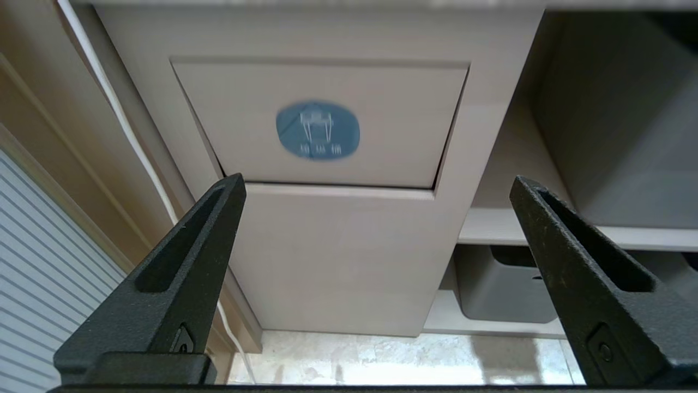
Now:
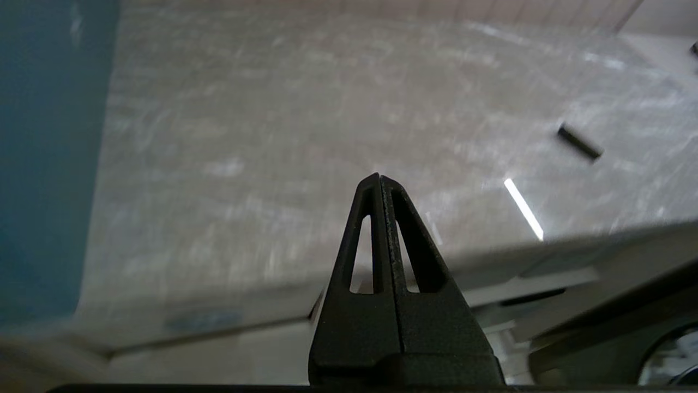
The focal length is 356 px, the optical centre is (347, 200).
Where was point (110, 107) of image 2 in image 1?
out of view
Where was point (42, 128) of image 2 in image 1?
out of view
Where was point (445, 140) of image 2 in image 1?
out of view
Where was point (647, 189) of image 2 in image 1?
out of view
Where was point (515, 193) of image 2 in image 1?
out of view
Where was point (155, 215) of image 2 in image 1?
out of view
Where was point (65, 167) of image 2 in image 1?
out of view
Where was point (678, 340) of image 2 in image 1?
out of view
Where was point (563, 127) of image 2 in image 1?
out of view
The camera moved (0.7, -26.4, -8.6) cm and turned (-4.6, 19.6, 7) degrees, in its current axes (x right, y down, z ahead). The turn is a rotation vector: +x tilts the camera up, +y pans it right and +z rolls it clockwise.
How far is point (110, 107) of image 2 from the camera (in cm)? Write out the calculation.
Match in image 1: out of view, so can't triangulate
Estimated depth ≈ 39.7 cm
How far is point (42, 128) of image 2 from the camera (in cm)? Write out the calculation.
Match in image 1: out of view, so can't triangulate
Estimated depth ≈ 25.7 cm
